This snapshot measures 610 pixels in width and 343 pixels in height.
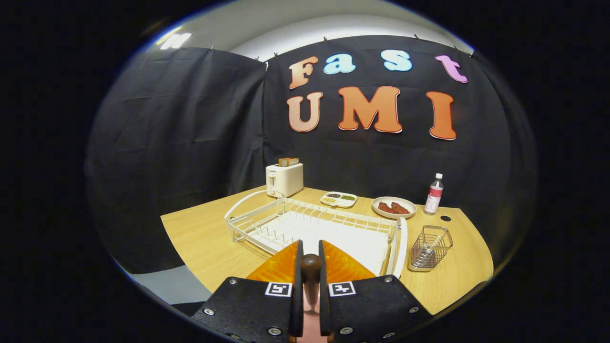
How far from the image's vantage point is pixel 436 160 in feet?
1.817

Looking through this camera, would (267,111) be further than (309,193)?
Yes

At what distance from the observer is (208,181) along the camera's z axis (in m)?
0.878

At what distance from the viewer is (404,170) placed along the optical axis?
652mm

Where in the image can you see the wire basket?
(430, 247)

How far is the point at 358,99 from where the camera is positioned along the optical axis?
699 millimetres

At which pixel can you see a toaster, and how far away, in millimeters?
(284,178), 649 millimeters

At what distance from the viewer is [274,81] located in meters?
0.967

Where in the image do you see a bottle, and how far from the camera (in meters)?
(434, 193), 0.459 meters

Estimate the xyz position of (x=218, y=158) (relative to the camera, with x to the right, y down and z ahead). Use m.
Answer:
(-0.607, -0.147, 0.903)

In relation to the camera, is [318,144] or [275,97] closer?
[318,144]

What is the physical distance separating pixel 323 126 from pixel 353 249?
74.0 centimetres

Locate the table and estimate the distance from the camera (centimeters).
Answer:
(200, 233), 35.4 centimeters

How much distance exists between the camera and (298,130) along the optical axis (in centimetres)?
94.0

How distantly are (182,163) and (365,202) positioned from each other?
3.443 feet

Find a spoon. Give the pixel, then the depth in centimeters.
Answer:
[310,267], 9.1 centimeters

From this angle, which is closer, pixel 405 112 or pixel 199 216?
pixel 199 216

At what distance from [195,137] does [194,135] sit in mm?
19

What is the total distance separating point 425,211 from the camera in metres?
0.488

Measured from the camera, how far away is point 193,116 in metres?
0.702

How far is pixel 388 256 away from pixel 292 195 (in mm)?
527

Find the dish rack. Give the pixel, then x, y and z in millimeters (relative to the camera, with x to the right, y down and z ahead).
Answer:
(267,224), at (-129, 161, 442)

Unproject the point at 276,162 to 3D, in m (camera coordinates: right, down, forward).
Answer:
(-0.231, -0.121, 1.077)
